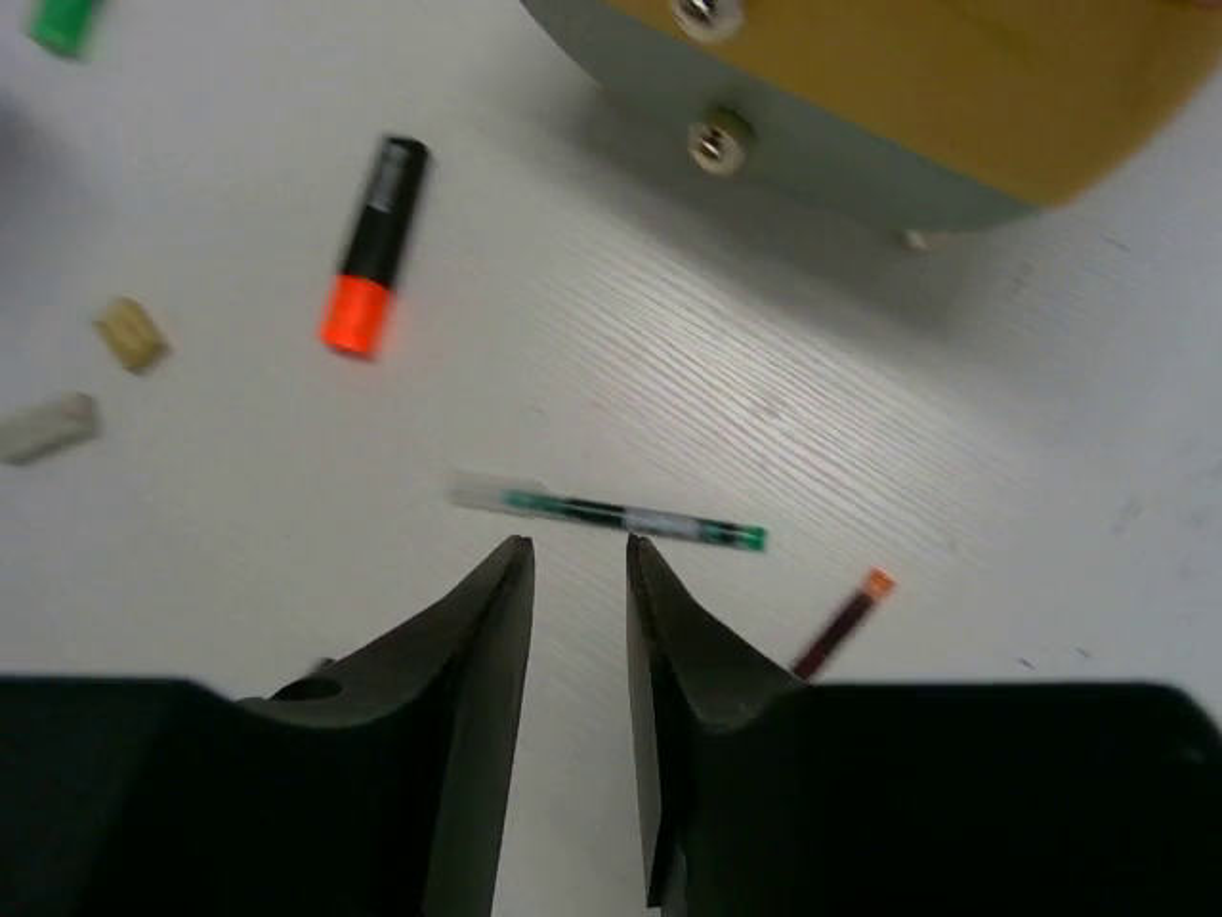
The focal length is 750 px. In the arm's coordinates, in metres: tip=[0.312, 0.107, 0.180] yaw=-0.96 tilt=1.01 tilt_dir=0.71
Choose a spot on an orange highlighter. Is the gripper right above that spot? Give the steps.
Orange highlighter: at (363, 295)
Where the gripper would land: (660, 557)
Offset right in the image ~ -0.136 m
Offset up in the image ~ 0.118 m
Image right, in the arm's axes = (cos(yaw), sin(yaw)) = (cos(-0.96), sin(-0.96)) = (0.574, -0.819)
Image up, in the arm's axes = (-sin(yaw), cos(yaw)) = (0.819, 0.574)
Move = offset right * image right + offset up * image up = -0.136 * (0.574, -0.819) + 0.118 * (0.819, 0.574) = (0.019, 0.179) m
New position = tip + move = (0.312, 0.107) + (0.019, 0.179) = (0.331, 0.286) m
Distance to move = sqrt(0.019**2 + 0.179**2) = 0.180 m
Lined up (within 0.02 m)? 0.180 >= 0.02, so no
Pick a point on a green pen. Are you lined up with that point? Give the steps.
Green pen: at (493, 495)
Where the gripper would land: (660, 557)
Offset right in the image ~ -0.075 m
Offset up in the image ~ 0.027 m
Image right, in the arm's axes = (cos(yaw), sin(yaw)) = (cos(-0.96), sin(-0.96)) = (0.574, -0.819)
Image up, in the arm's axes = (-sin(yaw), cos(yaw)) = (0.819, 0.574)
Move = offset right * image right + offset up * image up = -0.075 * (0.574, -0.819) + 0.027 * (0.819, 0.574) = (-0.021, 0.077) m
New position = tip + move = (0.312, 0.107) + (-0.021, 0.077) = (0.291, 0.184) m
Distance to move = sqrt((-0.021)**2 + 0.077**2) = 0.080 m
Lined up (within 0.02 m)? 0.080 >= 0.02, so no
